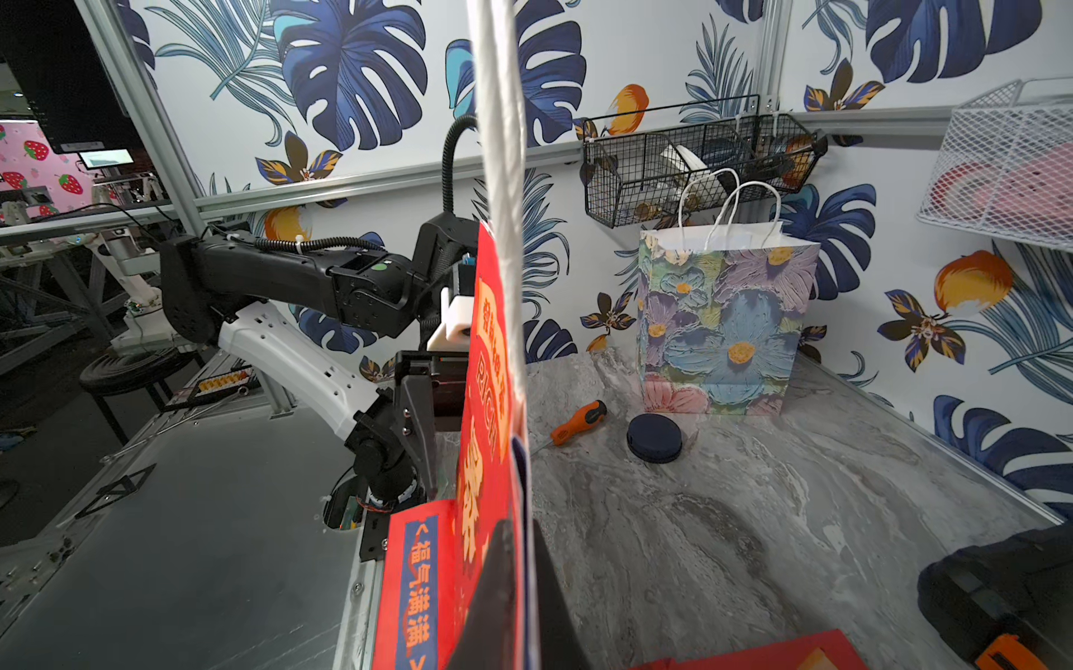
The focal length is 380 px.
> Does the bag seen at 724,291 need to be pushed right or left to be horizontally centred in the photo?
Left
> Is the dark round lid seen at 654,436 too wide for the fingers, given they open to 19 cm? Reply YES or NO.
NO
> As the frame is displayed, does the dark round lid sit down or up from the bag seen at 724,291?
Down
